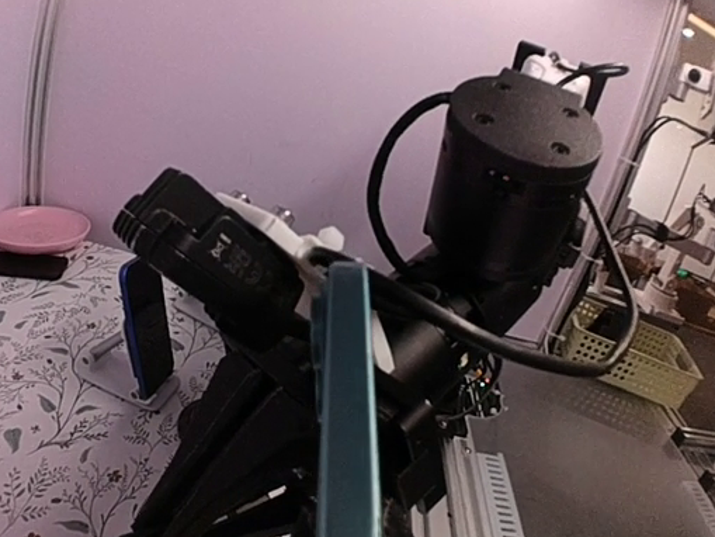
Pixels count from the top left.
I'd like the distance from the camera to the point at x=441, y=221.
7.1 in
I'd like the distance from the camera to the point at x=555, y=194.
5.8 in
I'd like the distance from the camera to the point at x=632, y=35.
24.6 in
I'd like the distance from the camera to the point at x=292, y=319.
5.3 in
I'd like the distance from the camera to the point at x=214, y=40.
26.6 in
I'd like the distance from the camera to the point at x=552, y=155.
5.6 in
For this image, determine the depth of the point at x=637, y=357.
29.8 in
